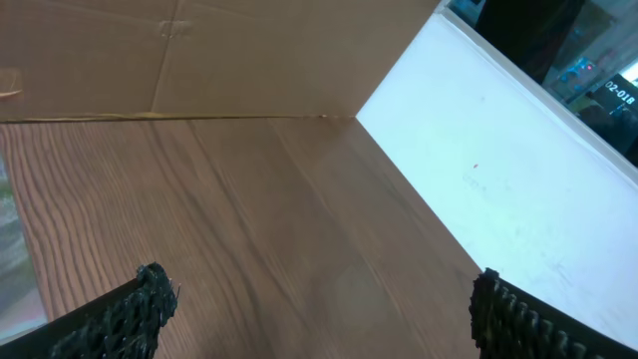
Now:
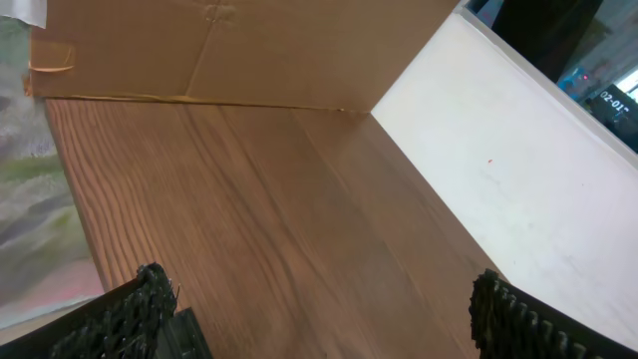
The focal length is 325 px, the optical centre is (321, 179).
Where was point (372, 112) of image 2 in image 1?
[357, 116]
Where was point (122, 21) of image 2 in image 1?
[68, 42]
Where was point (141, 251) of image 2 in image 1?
[89, 282]
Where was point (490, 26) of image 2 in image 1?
[473, 26]
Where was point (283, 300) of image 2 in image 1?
[244, 326]
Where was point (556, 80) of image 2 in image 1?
[542, 80]
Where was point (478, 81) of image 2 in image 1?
[462, 83]
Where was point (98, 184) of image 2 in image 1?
[47, 213]
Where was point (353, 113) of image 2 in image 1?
[336, 118]
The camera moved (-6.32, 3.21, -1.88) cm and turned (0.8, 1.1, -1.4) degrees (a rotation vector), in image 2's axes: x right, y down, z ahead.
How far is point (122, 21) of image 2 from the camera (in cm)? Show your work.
In image 1: (68, 42)
Lens distortion: small
Corrected for the turn = (68, 42) rotated by (-0.8, -1.1, 1.4) degrees = (63, 39)
Disparity in x = 63 - 122 = -59 px
Pixels from centre = 63 - 321 = -258 px
Depth = (focal length * move right - pixels from centre * move ahead) / disparity = (325 * (-6.32) - (-258) * (-1.88)) / (-59) = (-2054 - 485.04) / (-59) = -2539.04 / (-59) = 43.0 cm
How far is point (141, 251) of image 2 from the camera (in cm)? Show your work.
In image 1: (89, 282)
Lens distortion: small
Corrected for the turn = (89, 282) rotated by (-0.8, -1.1, 1.4) degrees = (76, 283)
Disparity in x = 76 - 141 = -65 px
Pixels from centre = 76 - 321 = -245 px
Depth = (focal length * move right - pixels from centre * move ahead) / disparity = (325 * (-6.32) - (-245) * (-1.88)) / (-65) = (-2054 - 460.6) / (-65) = -2514.6 / (-65) = 38.7 cm
